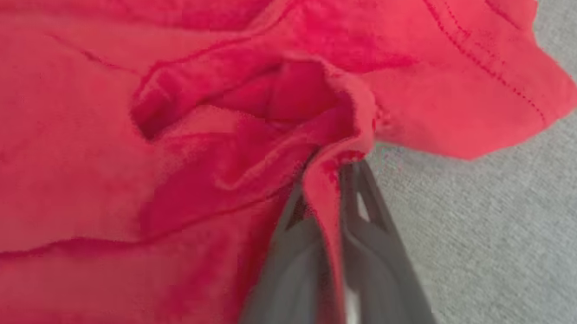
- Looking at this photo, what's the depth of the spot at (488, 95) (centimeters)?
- The spot at (488, 95) sits about 12.5 cm away.
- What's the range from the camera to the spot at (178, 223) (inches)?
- I'd estimate 4.7 in.
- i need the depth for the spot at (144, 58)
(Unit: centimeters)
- Somewhere near 11.7 cm.
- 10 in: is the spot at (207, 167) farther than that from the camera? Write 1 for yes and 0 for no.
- 0
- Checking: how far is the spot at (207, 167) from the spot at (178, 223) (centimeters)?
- Roughly 1.7 cm in a straight line.
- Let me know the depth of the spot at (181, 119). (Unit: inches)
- That's 4.7 in.
